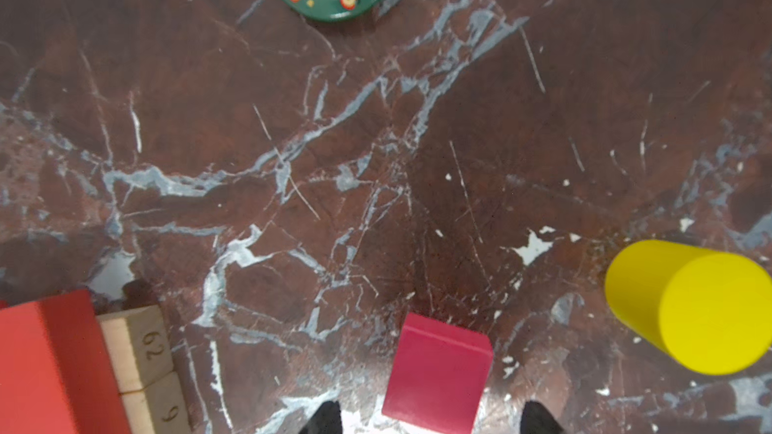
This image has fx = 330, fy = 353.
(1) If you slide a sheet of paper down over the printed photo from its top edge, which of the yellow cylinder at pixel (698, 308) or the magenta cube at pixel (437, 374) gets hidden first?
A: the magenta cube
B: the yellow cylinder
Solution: B
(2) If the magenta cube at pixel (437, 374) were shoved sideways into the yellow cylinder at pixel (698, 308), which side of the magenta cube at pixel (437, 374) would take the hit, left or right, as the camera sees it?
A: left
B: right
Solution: B
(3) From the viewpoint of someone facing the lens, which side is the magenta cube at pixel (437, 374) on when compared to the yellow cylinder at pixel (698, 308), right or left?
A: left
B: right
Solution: B
